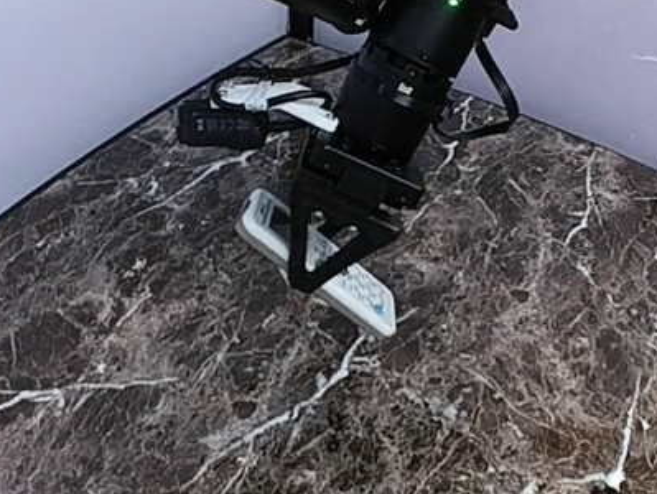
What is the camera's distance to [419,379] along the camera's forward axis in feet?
1.333

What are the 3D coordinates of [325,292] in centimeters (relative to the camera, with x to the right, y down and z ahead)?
(-0.2, 2.9, 35.7)

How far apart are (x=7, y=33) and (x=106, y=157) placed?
179 millimetres

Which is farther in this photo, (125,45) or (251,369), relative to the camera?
(125,45)

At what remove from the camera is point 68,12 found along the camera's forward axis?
514 millimetres

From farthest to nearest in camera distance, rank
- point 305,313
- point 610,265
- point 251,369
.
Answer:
point 610,265
point 305,313
point 251,369

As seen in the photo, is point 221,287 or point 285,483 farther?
point 221,287

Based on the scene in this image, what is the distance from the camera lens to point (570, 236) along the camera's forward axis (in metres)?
0.521

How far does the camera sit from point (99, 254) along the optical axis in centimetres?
48.7

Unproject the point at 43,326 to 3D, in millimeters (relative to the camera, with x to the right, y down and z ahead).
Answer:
(-236, 67, 426)

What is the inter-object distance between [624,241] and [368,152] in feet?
1.143

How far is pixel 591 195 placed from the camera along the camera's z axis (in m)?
0.567

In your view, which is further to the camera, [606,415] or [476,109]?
[476,109]

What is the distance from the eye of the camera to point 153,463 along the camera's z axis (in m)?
0.352

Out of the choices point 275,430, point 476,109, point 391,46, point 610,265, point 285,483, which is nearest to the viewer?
point 391,46

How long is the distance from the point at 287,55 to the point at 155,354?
1.702 feet

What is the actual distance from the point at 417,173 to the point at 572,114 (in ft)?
1.656

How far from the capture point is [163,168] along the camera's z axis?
57.7 centimetres

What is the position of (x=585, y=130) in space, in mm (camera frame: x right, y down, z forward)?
(355, -159, 715)

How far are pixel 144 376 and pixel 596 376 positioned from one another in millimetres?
350

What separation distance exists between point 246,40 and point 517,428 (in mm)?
648

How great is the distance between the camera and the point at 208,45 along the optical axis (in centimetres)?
72.2

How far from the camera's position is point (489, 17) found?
274 millimetres
